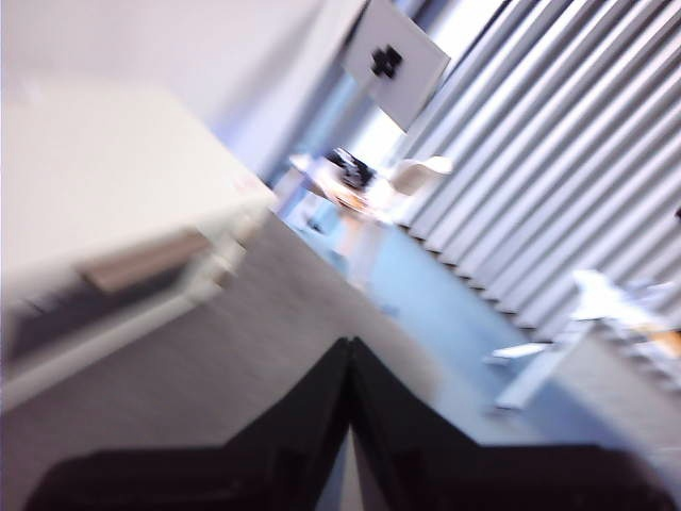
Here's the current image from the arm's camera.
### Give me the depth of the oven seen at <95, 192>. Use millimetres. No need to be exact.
The camera is 413 millimetres from the oven seen at <95, 192>.

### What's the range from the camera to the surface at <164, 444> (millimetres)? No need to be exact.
512 millimetres.

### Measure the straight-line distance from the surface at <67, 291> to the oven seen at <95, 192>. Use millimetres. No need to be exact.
87 millimetres

